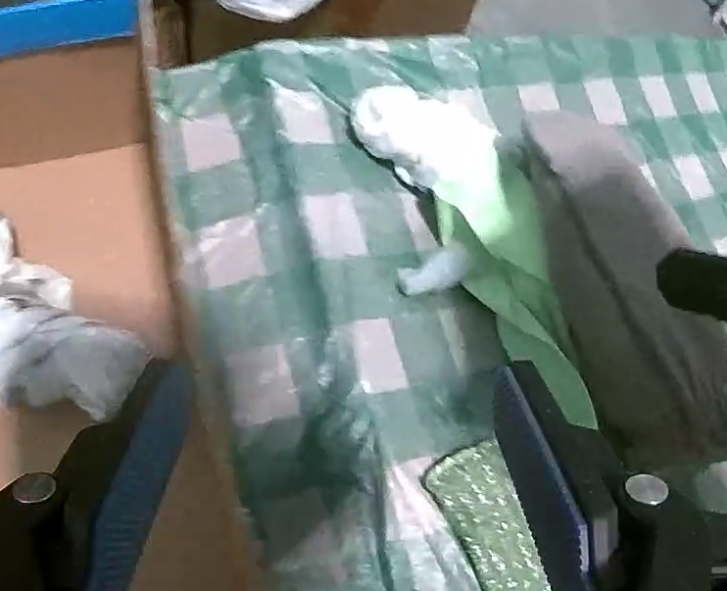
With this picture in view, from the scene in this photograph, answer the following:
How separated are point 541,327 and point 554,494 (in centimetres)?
21.9

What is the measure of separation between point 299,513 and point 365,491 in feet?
0.101

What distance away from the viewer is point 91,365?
22.2 cm

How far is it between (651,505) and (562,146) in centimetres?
23.8

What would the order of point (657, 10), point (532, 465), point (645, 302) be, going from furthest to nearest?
point (657, 10) → point (645, 302) → point (532, 465)

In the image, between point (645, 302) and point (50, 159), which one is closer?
point (645, 302)

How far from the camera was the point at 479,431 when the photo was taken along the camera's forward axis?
28.9 centimetres

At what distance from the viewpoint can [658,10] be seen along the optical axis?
110.9 cm

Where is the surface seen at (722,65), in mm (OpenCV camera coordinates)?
(330, -195, 444)

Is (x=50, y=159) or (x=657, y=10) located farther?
(x=657, y=10)

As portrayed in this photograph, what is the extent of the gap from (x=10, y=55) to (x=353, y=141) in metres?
0.190

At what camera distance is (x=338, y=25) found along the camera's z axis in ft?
1.949

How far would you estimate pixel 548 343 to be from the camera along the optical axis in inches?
11.58

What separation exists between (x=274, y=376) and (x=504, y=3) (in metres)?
0.960

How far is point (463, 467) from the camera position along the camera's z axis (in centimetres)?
27.4

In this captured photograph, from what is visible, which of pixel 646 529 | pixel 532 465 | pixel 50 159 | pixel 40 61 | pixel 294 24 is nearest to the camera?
pixel 646 529

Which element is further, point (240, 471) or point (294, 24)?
point (294, 24)

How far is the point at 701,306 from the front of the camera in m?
0.150

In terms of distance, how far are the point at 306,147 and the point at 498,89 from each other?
0.480 feet

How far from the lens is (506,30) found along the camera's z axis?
3.137 feet

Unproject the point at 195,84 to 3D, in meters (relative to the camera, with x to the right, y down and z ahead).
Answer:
(-0.098, -0.121, 0.323)

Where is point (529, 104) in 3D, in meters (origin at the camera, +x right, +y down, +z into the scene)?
(0.114, -0.127, 0.382)

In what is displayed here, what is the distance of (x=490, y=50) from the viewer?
378mm
